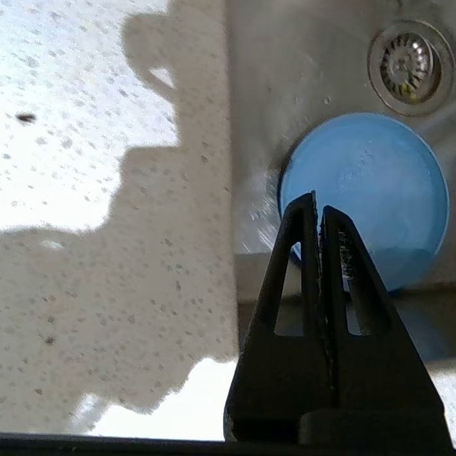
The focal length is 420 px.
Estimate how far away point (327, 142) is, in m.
0.464
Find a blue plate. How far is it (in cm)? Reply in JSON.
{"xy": [362, 160], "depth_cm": 47.0}
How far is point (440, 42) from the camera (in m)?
0.515
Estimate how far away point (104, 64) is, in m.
0.222
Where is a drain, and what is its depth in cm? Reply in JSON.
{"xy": [410, 52], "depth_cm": 51.1}
